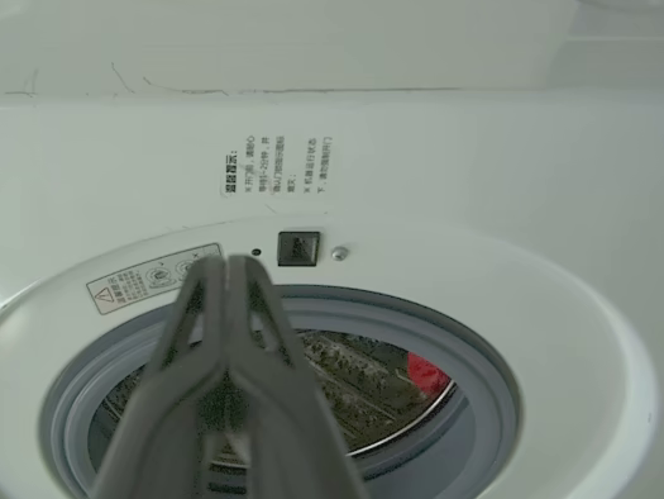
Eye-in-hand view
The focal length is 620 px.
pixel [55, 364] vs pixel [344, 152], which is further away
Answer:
pixel [55, 364]
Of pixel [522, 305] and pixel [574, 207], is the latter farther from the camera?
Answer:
No.
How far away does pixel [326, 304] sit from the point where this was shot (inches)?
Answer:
14.4
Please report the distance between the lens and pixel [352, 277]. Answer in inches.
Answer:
14.1
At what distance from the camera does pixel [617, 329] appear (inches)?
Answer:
15.4
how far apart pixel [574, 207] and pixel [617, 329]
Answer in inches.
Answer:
4.4
